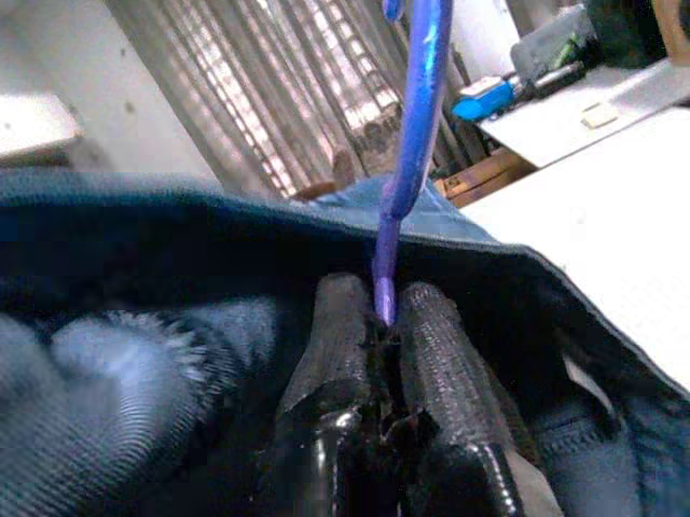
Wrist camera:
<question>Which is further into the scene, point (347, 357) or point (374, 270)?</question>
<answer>point (374, 270)</answer>
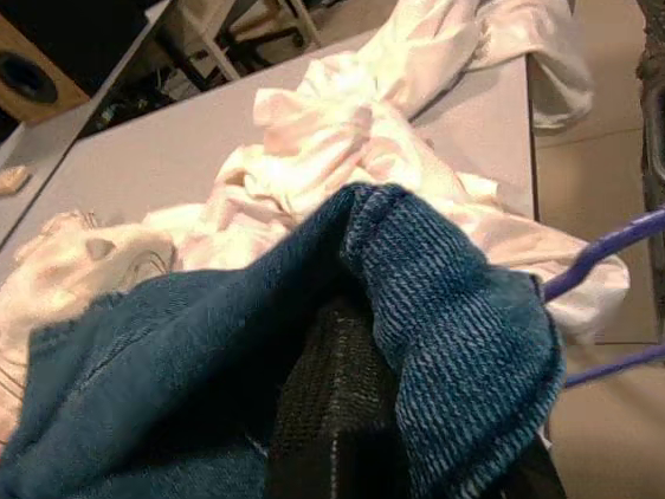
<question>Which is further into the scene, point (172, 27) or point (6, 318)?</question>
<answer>point (172, 27)</answer>
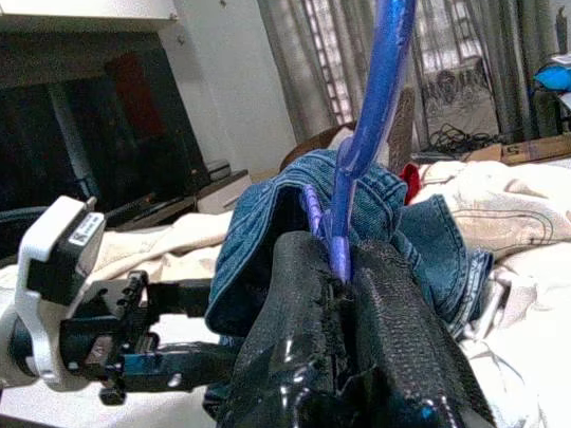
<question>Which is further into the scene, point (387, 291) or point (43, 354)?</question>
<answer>point (43, 354)</answer>
